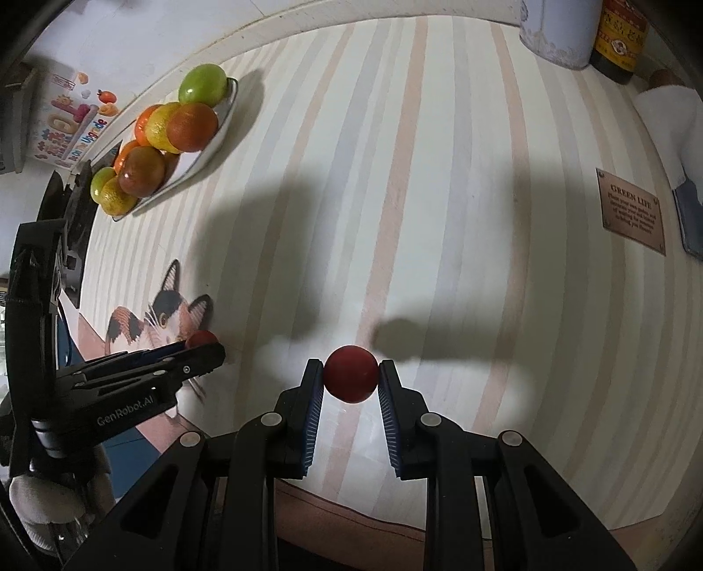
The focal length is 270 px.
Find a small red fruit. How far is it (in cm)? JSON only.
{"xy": [350, 373], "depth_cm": 11.1}
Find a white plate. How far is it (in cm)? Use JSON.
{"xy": [186, 161], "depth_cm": 23.5}
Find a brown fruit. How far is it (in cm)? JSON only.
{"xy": [191, 128], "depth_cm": 18.5}
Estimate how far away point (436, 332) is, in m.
0.148
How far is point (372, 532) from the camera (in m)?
0.143
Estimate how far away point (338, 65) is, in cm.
19.1
